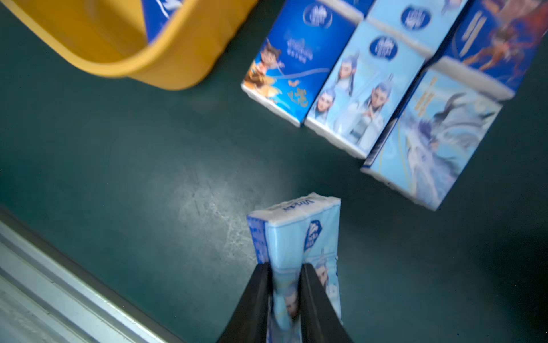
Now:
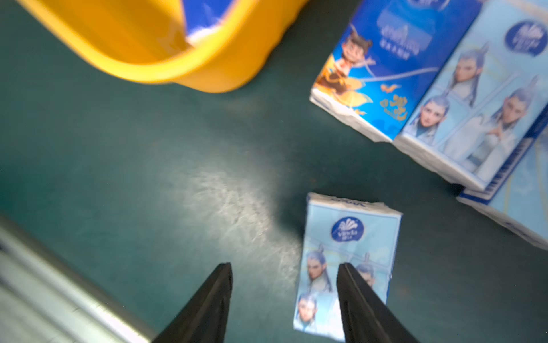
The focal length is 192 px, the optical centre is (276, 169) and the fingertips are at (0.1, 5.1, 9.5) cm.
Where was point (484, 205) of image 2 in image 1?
[369, 169]
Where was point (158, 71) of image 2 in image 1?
[118, 67]
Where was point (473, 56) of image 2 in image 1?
[350, 60]
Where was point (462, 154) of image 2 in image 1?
[346, 130]
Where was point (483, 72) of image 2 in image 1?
[356, 71]
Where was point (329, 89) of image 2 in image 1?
[252, 84]
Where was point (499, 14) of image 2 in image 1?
[365, 31]
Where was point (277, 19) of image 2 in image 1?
[215, 34]
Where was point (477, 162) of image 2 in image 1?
[358, 136]
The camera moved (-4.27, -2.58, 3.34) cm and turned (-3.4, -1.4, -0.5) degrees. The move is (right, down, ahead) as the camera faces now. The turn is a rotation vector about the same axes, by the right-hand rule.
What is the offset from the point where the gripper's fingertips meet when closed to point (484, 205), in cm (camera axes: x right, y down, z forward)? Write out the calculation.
Same point in image 1: (369, 169)
Lens distortion: small
Without the rotation = (369, 169) rotated by (3.4, 1.4, 0.5) degrees = (375, 158)
Parallax in x = 375 − 484 = -109 px
Pixels from centre = 375 − 276 = 99 px
Depth = (focal length × move right − pixels from centre × move ahead) / parallax = (192 × (-4.27) − 99 × 3.34) / (-109) = (-819.84 − 330.66) / (-109) = -1150.5 / (-109) = 10.6 cm
Right of the camera = (x − centre x) × depth / focal length = (484 − 276) × 10.6 / 192 = 11.5 cm
Down from the camera = (y − centre y) × depth / focal length = (205 − 169) × 10.6 / 192 = 2.0 cm
From the fingertips = (right, down, depth) − fingertips = (11.5, 2.0, 10.6) − (0.1, 5.1, 9.5) = (11.4, -3.1, 1.1) cm
Between the fingers? no
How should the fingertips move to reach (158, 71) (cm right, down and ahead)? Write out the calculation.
Same point in image 1: (118, 67)
Lens distortion: small
Without the rotation = (118, 67) rotated by (3.4, 1.4, 0.5) degrees = (121, 53)
Parallax in x = 121 − 158 = -37 px
Pixels from centre = 121 − 276 = -155 px
Depth = (focal length × move right − pixels from centre × move ahead) / parallax = (192 × (-4.27) − (-155) × 3.34) / (-37) = (-819.84 − (-517.7)) / (-37) = -302.14 / (-37) = 8.2 cm
Right of the camera ≈ -5.0 cm
Down from the camera ≈ -3.9 cm
From the fingertips = (right, down, depth) − fingertips = (-5.0, -3.9, 8.2) − (0.1, 5.1, 9.5) = (-5.1, -9.0, -1.3) cm
Between the fingers? no
